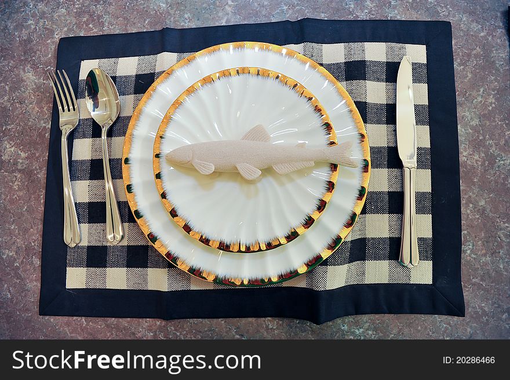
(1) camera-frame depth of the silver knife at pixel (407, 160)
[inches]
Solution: 20.4 in.
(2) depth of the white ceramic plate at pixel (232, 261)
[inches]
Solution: 19.1 in.
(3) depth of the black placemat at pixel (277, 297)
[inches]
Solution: 20.9 in.
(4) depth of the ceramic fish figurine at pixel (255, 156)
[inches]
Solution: 18.0 in.
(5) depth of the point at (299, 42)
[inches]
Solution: 21.7 in.
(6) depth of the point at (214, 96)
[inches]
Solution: 19.1 in.
